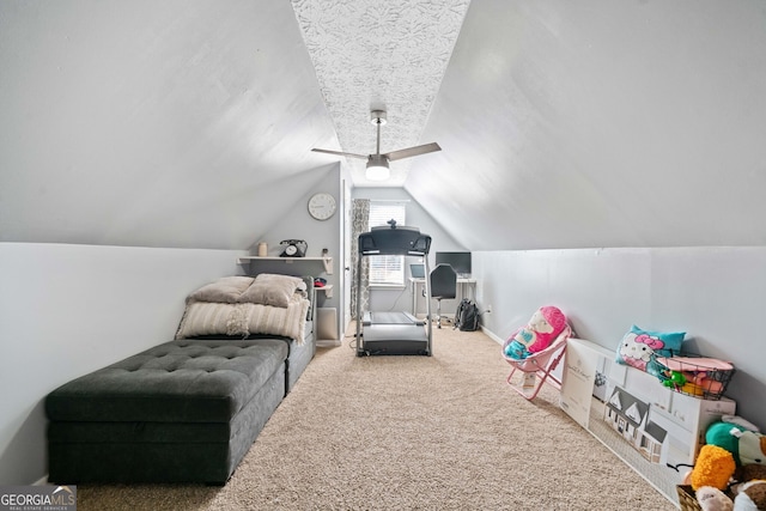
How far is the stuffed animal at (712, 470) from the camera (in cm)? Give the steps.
Edge pixels: (691, 469), (736, 469)
Actual size ≈ 19.2 cm
Apparent size = 736 - 691 = 45 px
Focal length ≈ 310 px
Depth = focal length · actual size / apparent size = 310 · 19.2 / 45 = 132.3 cm
